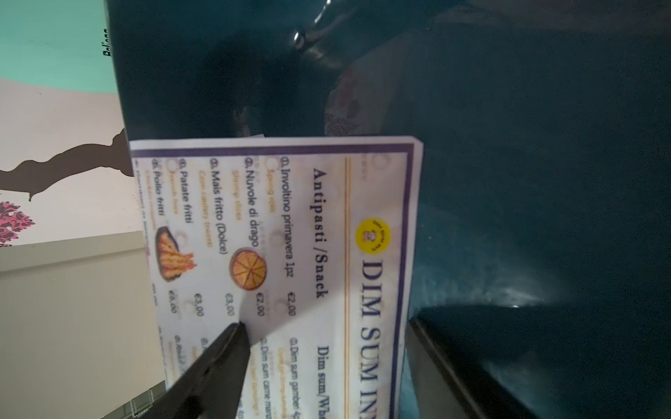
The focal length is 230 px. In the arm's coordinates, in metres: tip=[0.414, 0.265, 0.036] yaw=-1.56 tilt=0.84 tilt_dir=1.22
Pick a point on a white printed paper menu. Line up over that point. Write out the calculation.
White printed paper menu: at (280, 221)
Spot straight below the gripper: (328, 335)
Error right in the picture ≈ -0.010 m
Error up in the picture ≈ 0.046 m
Picture right, in the arm's axes = (cos(yaw), sin(yaw)) = (cos(-1.56), sin(-1.56)) = (0.011, -1.000)
Picture up, in the arm's axes = (-sin(yaw), cos(yaw)) = (1.000, 0.011)
Move = error right * picture right + error up * picture up = -0.010 * (0.011, -1.000) + 0.046 * (1.000, 0.011) = (0.046, 0.011) m
Target = tip + move = (0.414, 0.265) + (0.046, 0.011) = (0.460, 0.276) m
Distance to move = sqrt(0.046^2 + 0.011^2) = 0.047 m
Lined up before the move (within 0.02 m)? 0.047 >= 0.02, so no
